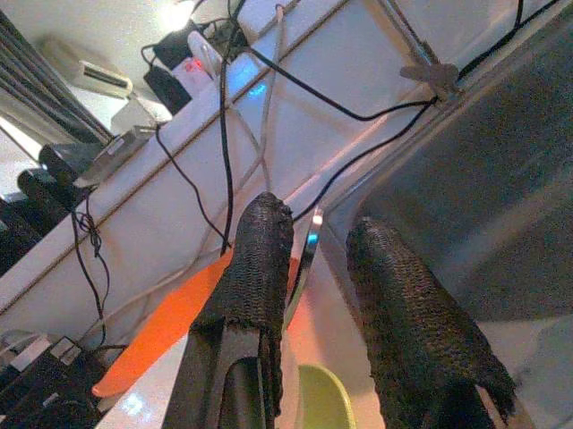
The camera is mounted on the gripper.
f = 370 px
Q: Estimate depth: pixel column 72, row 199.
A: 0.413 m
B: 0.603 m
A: B
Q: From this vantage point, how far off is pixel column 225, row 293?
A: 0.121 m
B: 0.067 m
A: B
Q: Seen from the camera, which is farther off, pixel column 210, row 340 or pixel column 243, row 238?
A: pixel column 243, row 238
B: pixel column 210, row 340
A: A
